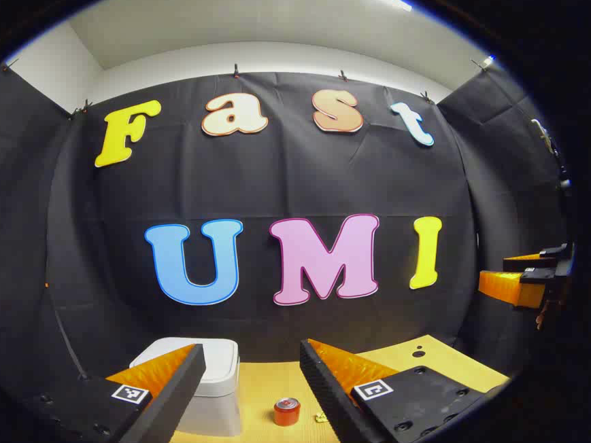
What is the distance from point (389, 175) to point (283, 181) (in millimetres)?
395

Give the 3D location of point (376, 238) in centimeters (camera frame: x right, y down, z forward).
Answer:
(27.8, 5.9, 70.5)

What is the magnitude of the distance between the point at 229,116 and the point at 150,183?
397mm

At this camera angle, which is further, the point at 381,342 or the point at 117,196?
the point at 381,342

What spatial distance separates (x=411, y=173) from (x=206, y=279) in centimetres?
86.2

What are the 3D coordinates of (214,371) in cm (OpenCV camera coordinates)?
(-13.3, 31.8, 29.1)

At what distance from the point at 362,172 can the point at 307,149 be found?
0.209 metres

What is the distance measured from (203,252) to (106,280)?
17.58 inches

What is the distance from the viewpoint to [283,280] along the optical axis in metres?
0.662

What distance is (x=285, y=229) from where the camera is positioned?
26.19 inches

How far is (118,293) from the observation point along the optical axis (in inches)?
22.64

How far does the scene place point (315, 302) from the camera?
0.680m

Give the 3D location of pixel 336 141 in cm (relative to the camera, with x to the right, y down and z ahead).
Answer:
(15.7, -32.3, 72.9)

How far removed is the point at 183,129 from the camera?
2.138 feet

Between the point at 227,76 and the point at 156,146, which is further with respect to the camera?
the point at 227,76

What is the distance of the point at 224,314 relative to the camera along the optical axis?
636 millimetres

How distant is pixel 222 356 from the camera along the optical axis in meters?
0.358

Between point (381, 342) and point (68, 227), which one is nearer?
point (68, 227)

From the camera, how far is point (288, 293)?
0.663 metres

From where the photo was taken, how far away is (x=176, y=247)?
0.609 metres

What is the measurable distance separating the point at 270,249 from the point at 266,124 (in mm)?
495
